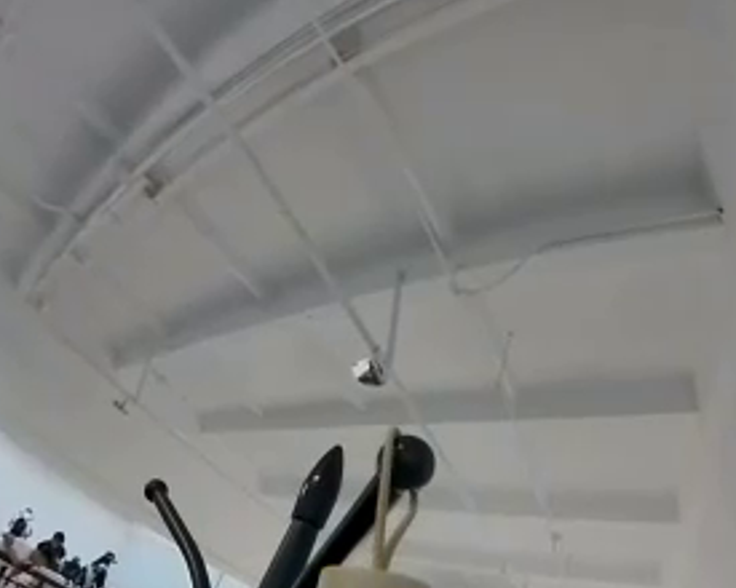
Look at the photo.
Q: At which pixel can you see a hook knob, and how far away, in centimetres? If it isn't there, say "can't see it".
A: (413, 466), 12 cm
